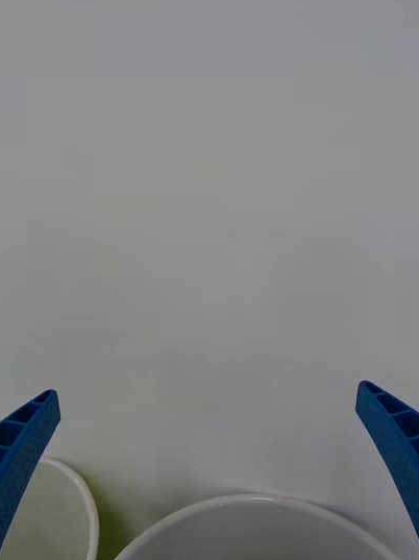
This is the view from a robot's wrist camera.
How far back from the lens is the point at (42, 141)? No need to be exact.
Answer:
approx. 262 mm
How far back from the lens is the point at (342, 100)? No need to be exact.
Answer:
approx. 213 mm
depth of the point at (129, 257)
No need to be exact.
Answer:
approx. 263 mm
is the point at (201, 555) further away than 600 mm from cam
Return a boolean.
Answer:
false
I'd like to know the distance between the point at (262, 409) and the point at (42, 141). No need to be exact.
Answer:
approx. 226 mm
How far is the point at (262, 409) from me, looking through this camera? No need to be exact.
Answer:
approx. 270 mm
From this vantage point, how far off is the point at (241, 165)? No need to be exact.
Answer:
approx. 232 mm
